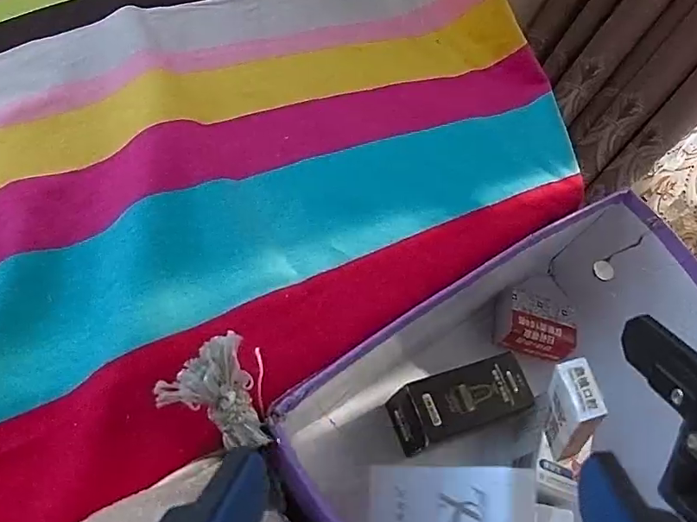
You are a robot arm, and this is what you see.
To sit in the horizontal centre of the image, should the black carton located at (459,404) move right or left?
left
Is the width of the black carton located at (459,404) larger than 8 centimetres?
nope
